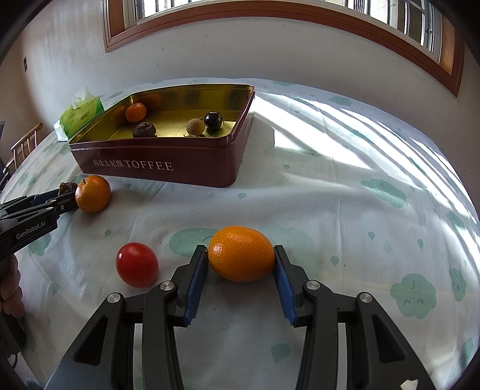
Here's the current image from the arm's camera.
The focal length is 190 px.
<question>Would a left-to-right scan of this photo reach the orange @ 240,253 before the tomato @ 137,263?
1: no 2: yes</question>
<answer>1</answer>
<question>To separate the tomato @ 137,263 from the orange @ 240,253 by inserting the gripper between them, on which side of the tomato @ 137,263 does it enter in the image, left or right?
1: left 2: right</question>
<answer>2</answer>
